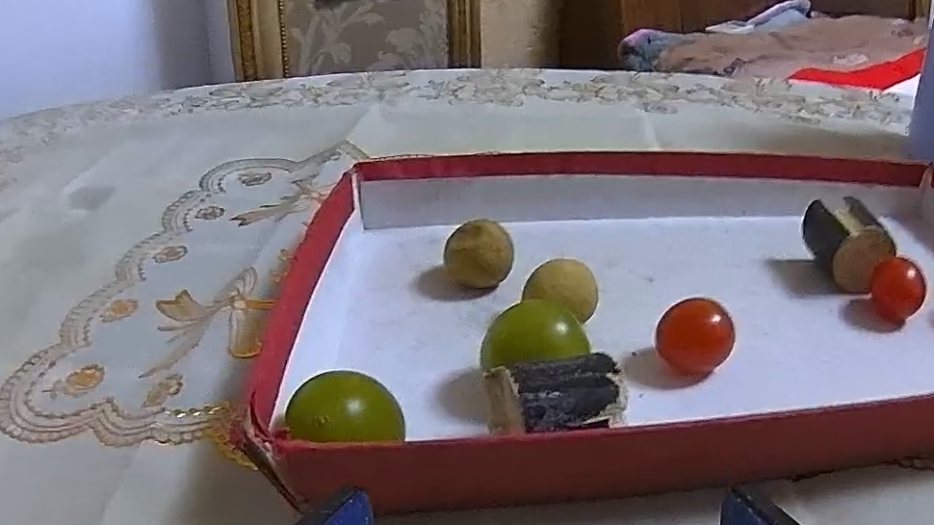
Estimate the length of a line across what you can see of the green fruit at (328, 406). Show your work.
Actual size ≈ 3.1 cm
Edges: (287, 406), (399, 406)
Size in the image = 399 - 287 = 112 px
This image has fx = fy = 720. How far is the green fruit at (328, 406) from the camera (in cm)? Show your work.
Depth = focal length · actual size / size in the image = 720 · 3.1 / 112 = 19.9 cm
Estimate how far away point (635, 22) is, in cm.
119.0
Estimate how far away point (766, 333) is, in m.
0.274
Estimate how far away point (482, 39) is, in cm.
115.8
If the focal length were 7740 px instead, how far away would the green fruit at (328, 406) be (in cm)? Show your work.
Depth = focal length · actual size / size in the image = 7740 · 3.1 / 112 = 214.2 cm
